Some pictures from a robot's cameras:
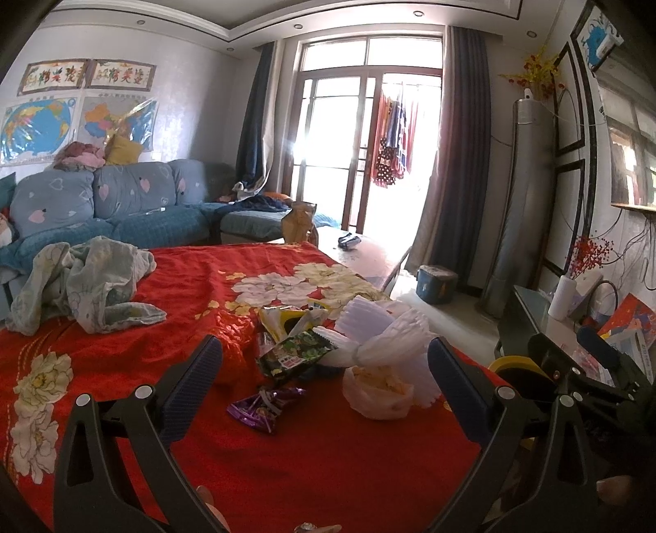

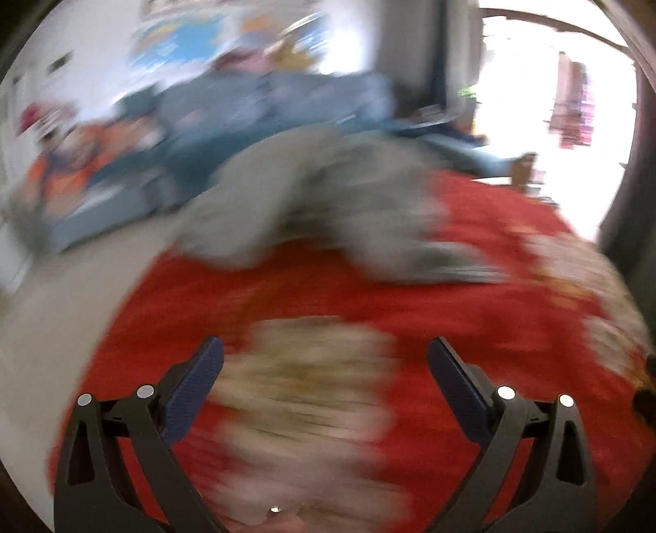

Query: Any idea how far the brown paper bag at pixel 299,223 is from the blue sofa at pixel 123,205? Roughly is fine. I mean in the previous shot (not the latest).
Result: ~77 inches
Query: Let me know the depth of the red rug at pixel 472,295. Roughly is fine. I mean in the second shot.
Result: ~9 inches
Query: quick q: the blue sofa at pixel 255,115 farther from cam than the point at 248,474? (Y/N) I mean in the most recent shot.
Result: Y
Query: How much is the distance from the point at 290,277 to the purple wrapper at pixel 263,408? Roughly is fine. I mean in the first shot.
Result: ~14 inches
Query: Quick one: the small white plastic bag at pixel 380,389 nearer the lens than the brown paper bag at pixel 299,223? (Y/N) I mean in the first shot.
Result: Y
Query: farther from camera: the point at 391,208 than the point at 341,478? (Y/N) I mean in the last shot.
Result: Y
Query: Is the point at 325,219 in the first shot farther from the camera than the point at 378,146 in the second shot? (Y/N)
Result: Y
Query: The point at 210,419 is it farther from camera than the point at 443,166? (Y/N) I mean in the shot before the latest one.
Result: N
